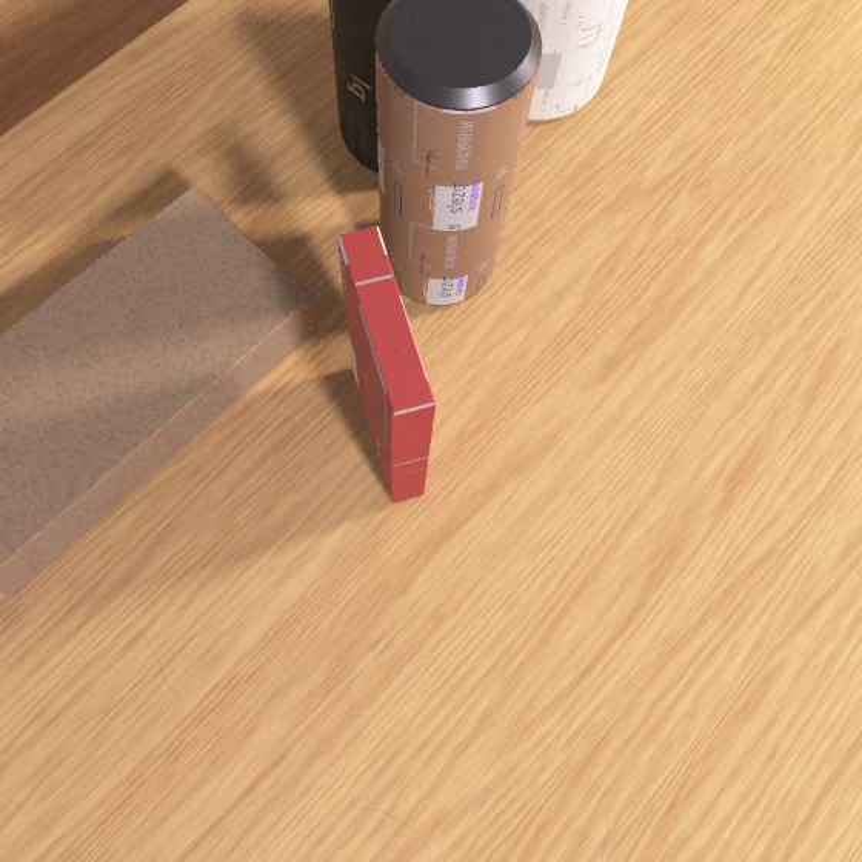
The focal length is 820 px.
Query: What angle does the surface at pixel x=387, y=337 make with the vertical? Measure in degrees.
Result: 90 degrees
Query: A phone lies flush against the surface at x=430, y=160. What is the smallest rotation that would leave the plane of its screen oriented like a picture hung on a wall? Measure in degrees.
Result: 0 degrees
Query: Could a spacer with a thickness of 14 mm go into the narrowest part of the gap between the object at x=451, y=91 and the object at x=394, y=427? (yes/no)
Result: Yes
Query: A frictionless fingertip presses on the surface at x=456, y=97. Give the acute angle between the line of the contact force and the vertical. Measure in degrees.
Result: 45 degrees
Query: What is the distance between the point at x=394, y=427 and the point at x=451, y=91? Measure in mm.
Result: 103 mm
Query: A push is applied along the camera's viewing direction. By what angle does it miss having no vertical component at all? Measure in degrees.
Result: 70 degrees
